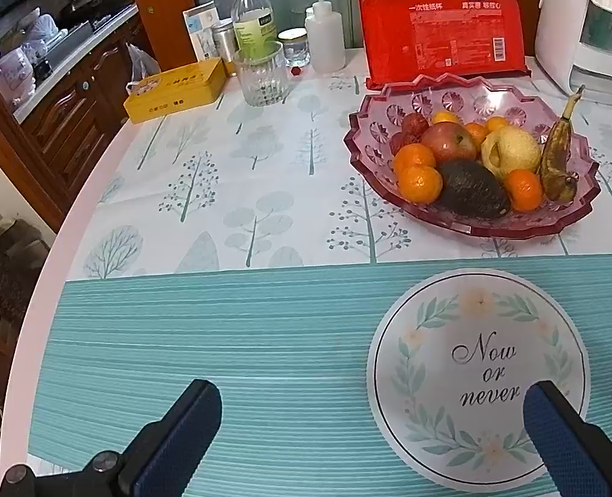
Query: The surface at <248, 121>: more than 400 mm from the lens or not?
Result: Yep.
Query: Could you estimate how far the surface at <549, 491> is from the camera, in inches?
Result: ~7.7 in.
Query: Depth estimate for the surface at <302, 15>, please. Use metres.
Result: ~0.624 m.
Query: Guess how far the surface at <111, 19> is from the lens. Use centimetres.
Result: ~147.2 cm.
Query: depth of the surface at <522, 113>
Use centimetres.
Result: ~39.0 cm.
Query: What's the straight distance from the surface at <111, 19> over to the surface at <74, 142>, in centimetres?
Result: ~77.9 cm.
